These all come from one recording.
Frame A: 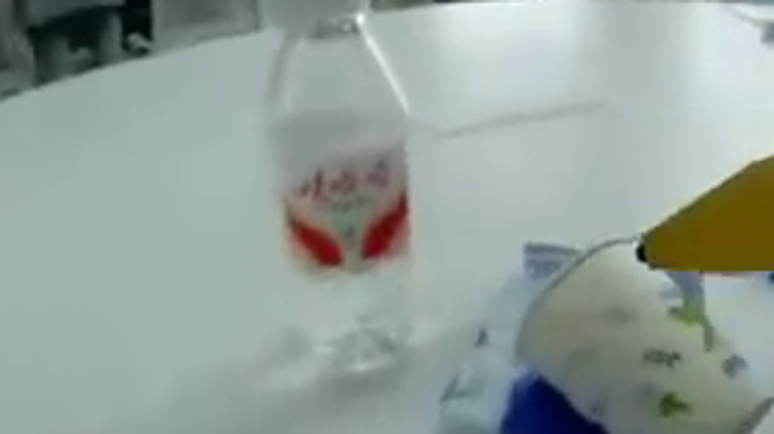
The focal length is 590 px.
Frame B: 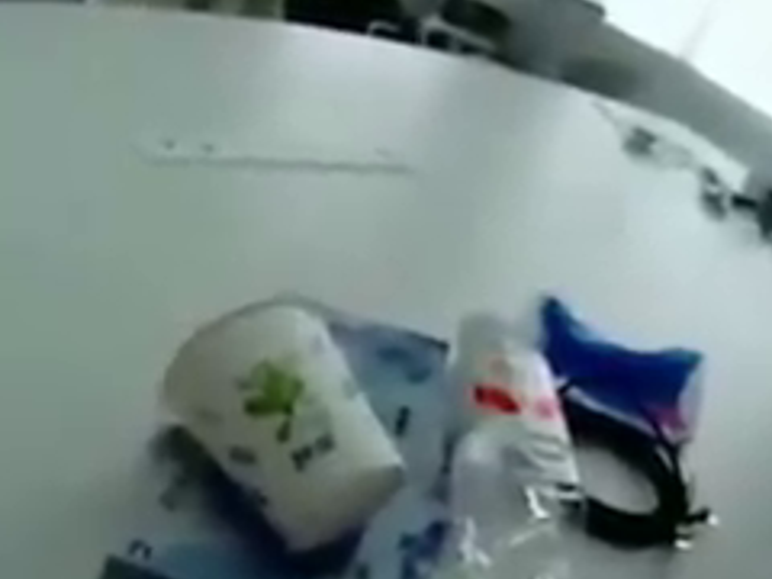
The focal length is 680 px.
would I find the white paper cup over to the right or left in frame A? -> Right.
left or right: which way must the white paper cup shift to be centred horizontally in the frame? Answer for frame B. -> Right.
